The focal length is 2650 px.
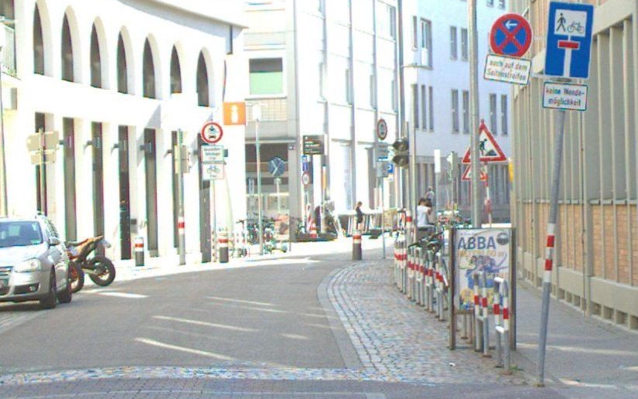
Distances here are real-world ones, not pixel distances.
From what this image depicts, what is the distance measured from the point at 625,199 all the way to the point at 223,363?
323 inches

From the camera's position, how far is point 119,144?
75.5m

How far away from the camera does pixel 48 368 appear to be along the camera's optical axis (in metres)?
24.6

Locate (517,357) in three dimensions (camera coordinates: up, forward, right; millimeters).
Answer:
(-1554, 26238, 1970)

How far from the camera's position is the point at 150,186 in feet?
261

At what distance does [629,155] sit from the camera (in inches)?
1236

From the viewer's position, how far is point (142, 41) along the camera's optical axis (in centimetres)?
7645

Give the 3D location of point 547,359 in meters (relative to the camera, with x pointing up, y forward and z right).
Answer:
(-1.56, 25.87, 2.23)

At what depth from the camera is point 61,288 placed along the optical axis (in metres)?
39.6

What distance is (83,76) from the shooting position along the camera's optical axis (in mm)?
68003

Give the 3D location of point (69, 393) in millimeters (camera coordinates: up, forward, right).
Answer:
(-1552, 21395, -2017)

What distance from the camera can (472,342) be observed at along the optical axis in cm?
2888

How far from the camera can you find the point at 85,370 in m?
24.3
